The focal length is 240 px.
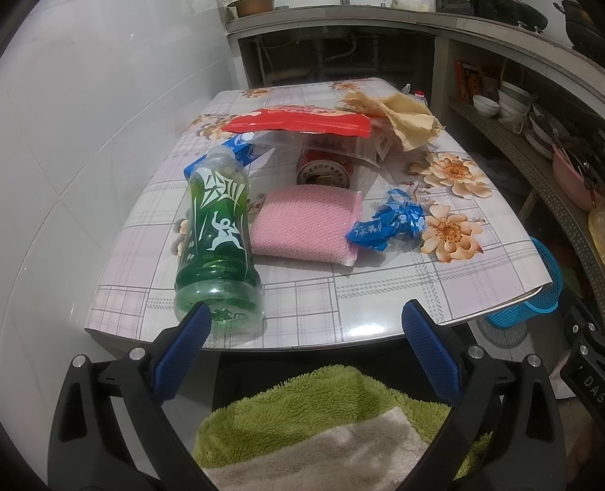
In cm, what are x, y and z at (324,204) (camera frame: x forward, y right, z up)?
(23.0, 2.1, 4.0)

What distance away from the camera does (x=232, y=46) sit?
0.838 m

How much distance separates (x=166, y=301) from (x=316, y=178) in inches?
8.18

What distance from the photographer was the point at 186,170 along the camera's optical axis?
12.14 inches

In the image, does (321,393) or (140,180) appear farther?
(140,180)

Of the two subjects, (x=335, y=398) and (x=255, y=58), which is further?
(x=255, y=58)

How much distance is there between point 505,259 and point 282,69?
67.21 inches

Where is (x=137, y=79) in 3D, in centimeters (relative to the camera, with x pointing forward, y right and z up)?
(30.4, -33.6, 32.9)

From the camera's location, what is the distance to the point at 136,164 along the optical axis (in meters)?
0.348

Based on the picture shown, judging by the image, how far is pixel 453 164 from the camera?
30.0cm

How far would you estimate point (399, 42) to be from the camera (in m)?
1.003

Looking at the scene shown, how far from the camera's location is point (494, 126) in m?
0.605

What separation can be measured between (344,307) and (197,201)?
0.163 m

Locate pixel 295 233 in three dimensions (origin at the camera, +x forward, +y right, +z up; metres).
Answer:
(0.218, -0.006, 0.011)

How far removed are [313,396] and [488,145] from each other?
1486 mm

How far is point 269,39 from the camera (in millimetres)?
1131

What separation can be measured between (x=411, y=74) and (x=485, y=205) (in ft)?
5.159

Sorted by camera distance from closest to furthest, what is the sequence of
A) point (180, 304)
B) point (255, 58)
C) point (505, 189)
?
point (180, 304) < point (505, 189) < point (255, 58)

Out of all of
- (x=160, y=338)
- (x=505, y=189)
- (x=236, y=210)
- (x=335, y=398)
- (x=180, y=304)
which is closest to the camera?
(x=160, y=338)

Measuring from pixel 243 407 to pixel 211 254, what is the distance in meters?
0.136

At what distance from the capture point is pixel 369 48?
1.044 m

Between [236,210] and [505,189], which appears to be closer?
[236,210]

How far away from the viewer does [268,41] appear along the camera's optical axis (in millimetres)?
1140
